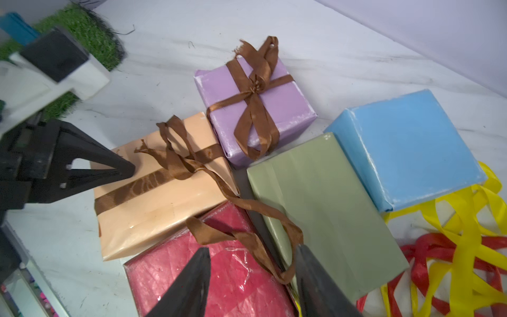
* **the brown ribbon bow at (252, 85) offset from the jaw tips along pointing direction (centimetres):** 20.3
* **the lilac box at (291, 111) left/right of gripper:** right
* **side shift to align with the red box at (245, 292) (centimetres; use signs: + is right):** -0.6
* **gripper advance to level with the red box at (245, 292) (centimetres):** 4.0
* **remaining stroke from the gripper tips to the lilac box at (291, 111) (centimetres):** 18.1
* **the lilac box at (291, 111) up/down from approach axis (gripper frame) (centimetres; count up as positive):** +2.9
